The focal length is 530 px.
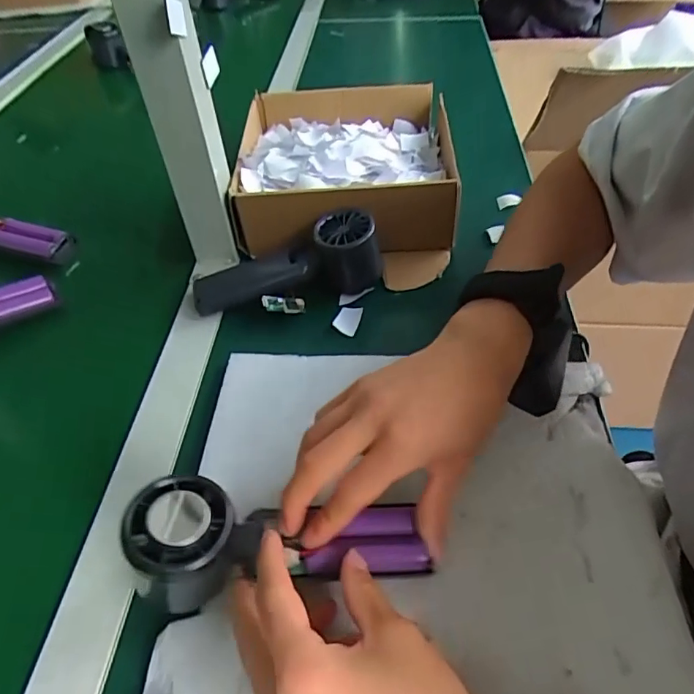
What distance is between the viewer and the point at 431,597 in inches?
11.87

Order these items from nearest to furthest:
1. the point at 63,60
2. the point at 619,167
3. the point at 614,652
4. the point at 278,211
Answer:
the point at 614,652, the point at 619,167, the point at 278,211, the point at 63,60

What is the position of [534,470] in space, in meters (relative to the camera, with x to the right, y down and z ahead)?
(0.119, 0.079, 0.339)

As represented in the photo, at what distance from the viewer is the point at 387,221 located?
0.468m

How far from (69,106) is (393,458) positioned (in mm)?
992

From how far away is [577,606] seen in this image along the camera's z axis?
288mm

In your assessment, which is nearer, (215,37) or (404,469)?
(404,469)

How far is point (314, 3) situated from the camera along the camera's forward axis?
1.203 m

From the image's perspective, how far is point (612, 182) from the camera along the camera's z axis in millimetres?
364

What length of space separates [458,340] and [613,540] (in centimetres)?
14.7

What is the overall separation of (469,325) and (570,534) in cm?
13.6

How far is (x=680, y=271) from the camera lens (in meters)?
0.374

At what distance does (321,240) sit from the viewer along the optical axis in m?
0.440

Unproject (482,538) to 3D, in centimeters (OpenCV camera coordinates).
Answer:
(8.1, 11.4, 31.8)

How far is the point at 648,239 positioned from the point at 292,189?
0.953ft

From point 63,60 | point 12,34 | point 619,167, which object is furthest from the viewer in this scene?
point 12,34

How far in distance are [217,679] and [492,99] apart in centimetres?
125.7

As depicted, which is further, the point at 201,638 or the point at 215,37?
the point at 215,37

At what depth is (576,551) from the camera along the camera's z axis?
30.6 cm

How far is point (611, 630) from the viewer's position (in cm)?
27.7

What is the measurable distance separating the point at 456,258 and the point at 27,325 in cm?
39.1

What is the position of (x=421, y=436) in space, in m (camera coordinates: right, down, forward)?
(0.039, 0.046, 0.276)
